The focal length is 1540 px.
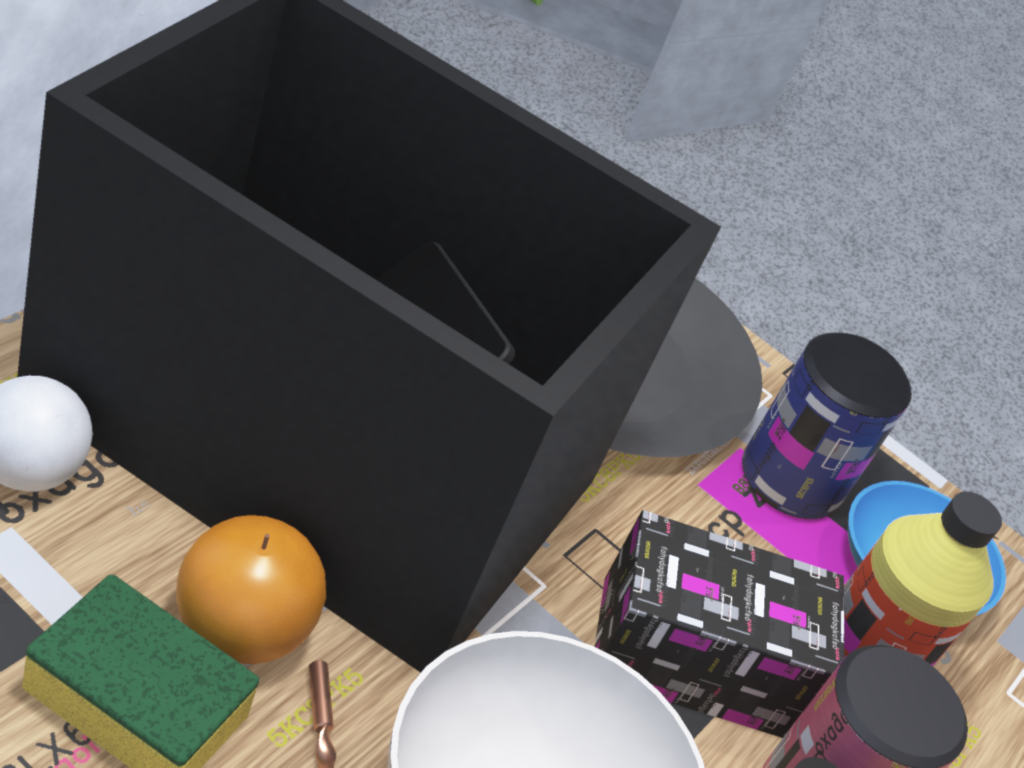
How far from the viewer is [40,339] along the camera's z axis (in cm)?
86.9

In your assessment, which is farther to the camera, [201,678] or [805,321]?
[805,321]

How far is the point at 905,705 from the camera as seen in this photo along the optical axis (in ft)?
2.60

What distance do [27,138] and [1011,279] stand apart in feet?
7.03

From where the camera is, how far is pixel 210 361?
80.5 cm

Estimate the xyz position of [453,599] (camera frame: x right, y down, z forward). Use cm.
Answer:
(-3.1, 11.3, 80.8)

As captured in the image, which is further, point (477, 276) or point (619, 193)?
point (477, 276)

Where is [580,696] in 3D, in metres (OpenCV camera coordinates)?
(0.037, 0.168, 0.828)

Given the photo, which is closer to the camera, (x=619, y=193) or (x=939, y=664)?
(x=619, y=193)

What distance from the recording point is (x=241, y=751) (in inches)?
31.10

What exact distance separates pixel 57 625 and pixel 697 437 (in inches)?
17.54

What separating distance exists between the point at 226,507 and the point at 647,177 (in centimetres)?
201.9

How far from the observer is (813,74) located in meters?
3.23

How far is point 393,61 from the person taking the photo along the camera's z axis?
88.4cm

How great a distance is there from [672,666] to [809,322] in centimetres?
183.2

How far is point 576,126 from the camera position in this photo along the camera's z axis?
2.84m

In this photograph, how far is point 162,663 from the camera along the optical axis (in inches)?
30.32
